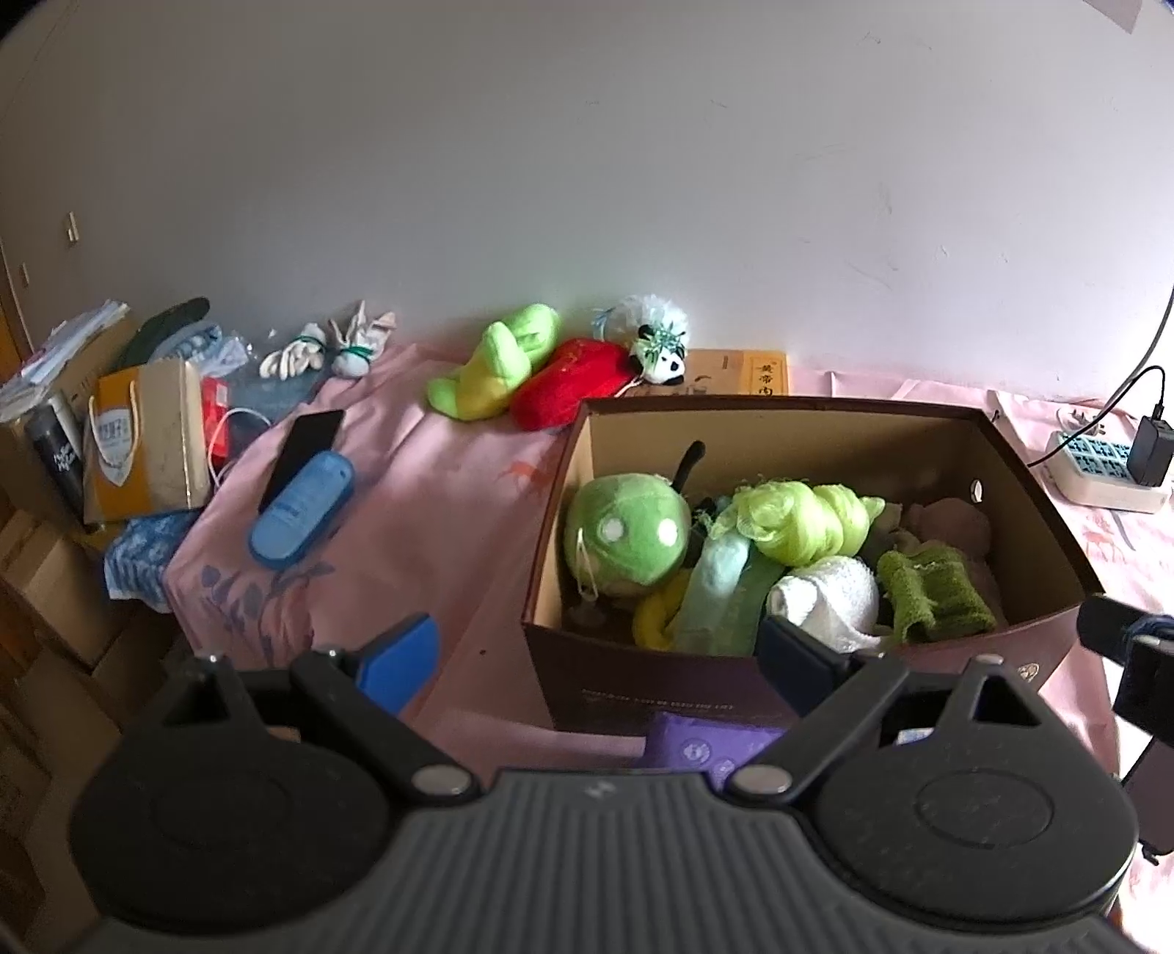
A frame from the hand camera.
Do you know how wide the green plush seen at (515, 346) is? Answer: 0.064 metres
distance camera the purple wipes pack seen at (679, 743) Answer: 0.235 metres
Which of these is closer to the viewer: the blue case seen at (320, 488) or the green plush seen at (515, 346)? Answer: The blue case
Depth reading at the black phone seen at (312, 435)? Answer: 0.596 metres
